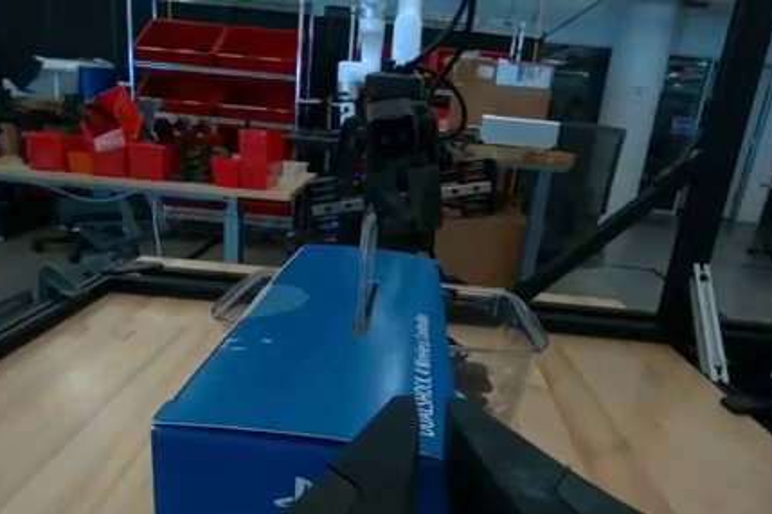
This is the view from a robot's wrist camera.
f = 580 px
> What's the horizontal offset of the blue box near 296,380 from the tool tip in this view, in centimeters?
Close to 3.3 centimeters left.
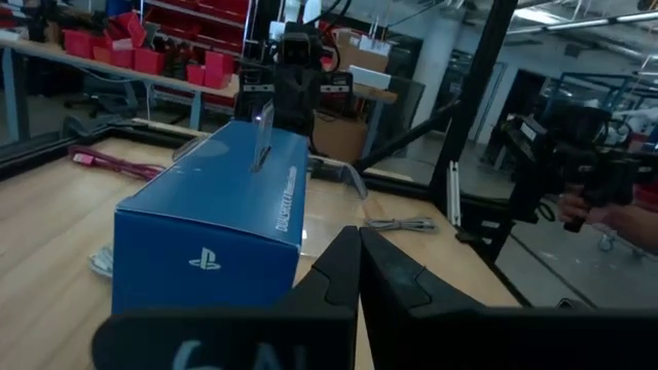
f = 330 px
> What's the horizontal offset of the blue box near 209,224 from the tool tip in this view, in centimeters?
Close to 5.4 centimeters left.
